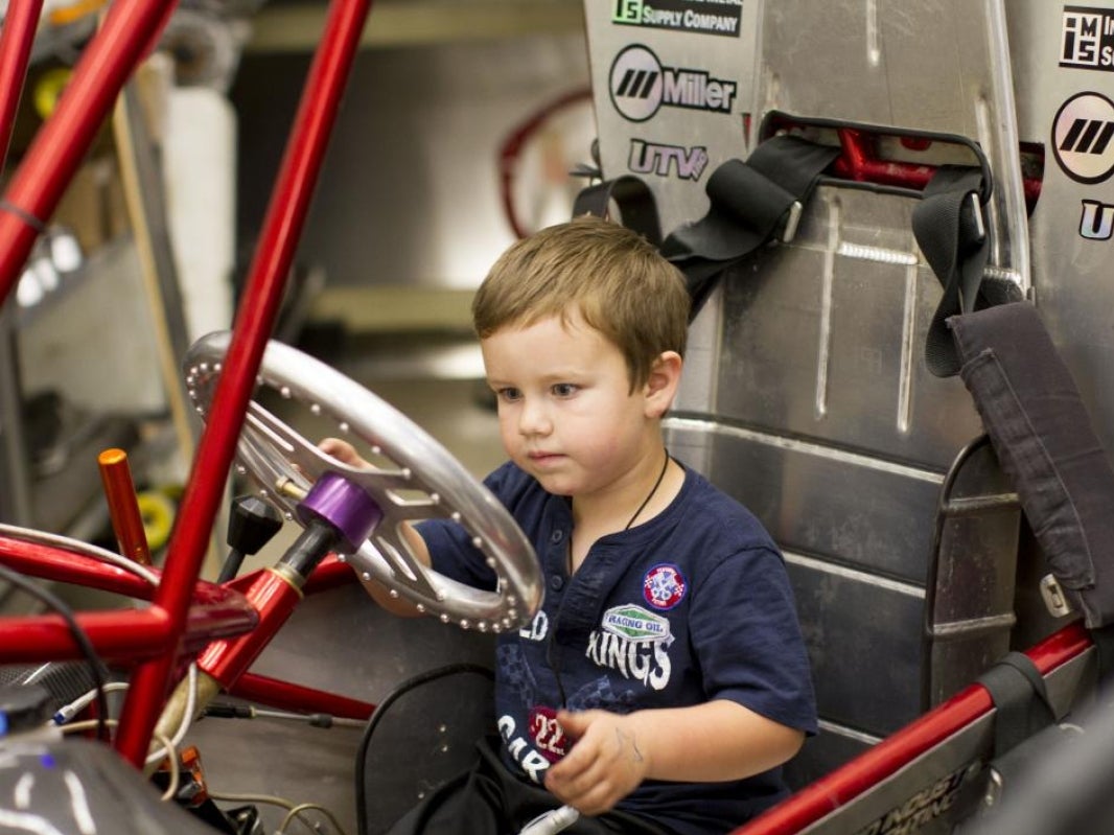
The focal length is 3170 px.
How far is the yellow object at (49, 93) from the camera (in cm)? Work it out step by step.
Opposite edges: (67, 67), (41, 120)
Actual size ≈ 7.0 cm
Size in the image = √((67 − 41)² + (120 − 67)²) = 59 px
Distance from the camera = focal length × actual size / size in the image = 3170 × 7.0 / 59 = 376.1 cm
